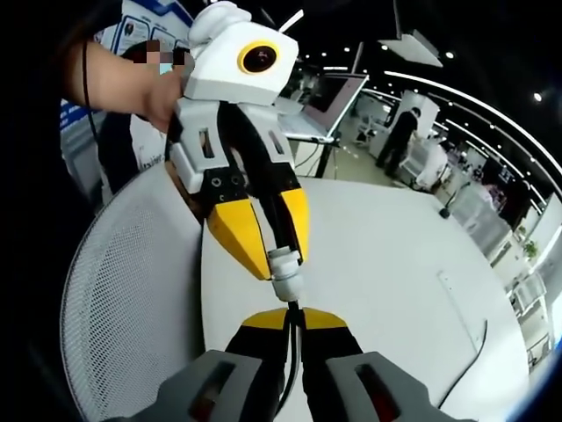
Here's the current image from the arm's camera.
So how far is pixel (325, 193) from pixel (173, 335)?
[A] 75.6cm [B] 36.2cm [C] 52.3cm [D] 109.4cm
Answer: [C] 52.3cm
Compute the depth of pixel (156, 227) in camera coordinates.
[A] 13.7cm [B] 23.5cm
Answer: [B] 23.5cm
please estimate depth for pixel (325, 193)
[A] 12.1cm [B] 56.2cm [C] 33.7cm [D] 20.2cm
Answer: [B] 56.2cm
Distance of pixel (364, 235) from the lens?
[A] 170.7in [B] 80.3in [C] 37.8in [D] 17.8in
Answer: [D] 17.8in
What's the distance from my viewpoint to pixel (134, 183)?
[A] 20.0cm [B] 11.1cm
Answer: [A] 20.0cm
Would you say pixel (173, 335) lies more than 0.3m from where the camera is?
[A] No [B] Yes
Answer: [A] No
